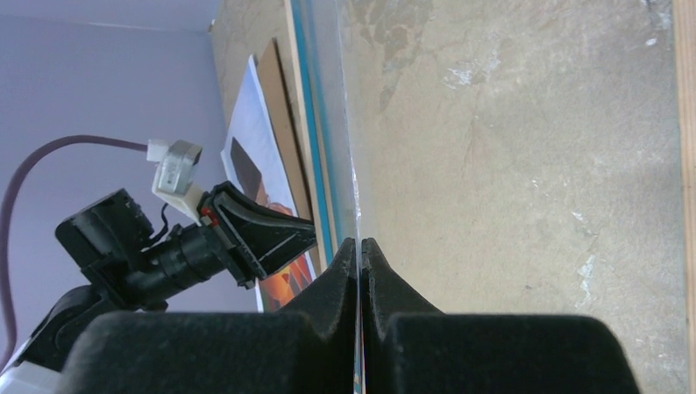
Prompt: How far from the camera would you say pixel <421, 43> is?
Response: 25.6 centimetres

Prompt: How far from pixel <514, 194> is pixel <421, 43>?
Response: 12.0 centimetres

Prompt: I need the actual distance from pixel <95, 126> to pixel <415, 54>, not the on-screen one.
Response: 68.2 centimetres

